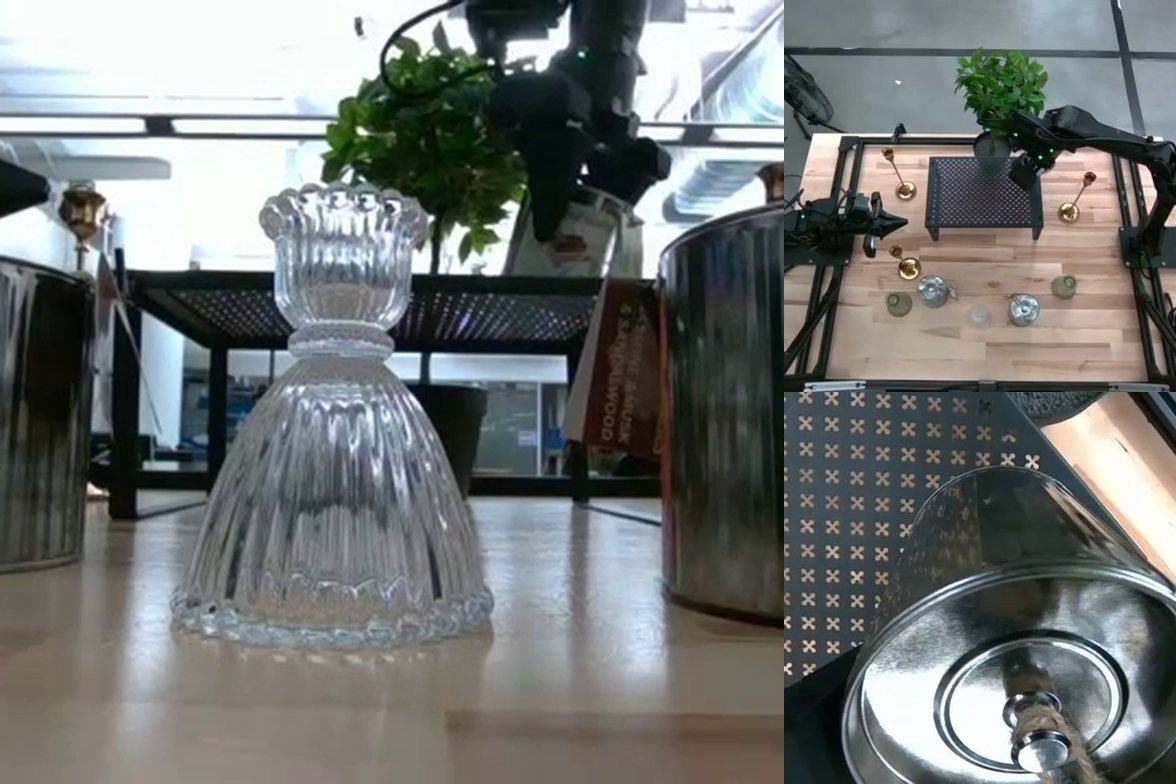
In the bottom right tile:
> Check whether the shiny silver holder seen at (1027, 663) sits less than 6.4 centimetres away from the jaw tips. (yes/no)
Yes.
